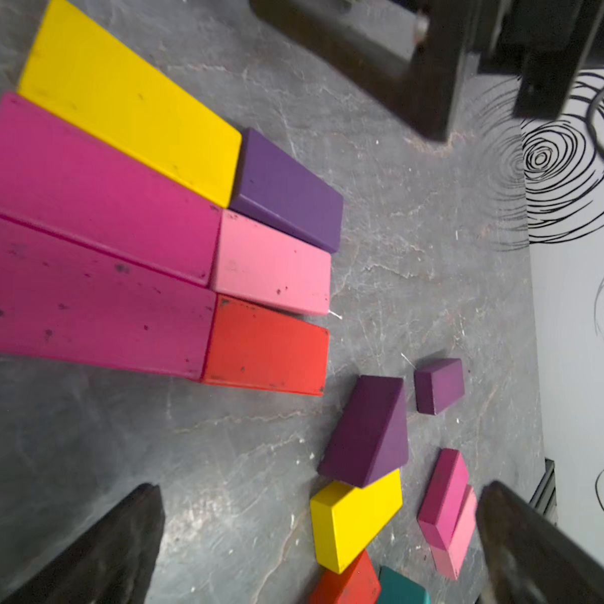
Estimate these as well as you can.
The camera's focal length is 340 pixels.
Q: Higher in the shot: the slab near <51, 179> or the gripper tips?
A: The slab near <51, 179>.
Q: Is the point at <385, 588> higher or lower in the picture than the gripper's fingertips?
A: Lower.
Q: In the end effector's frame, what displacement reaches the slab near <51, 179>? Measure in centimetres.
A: 6.8 centimeters to the left, 7.6 centimeters up and 2.8 centimeters forward.
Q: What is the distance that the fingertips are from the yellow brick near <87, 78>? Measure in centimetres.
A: 12.7 centimeters.
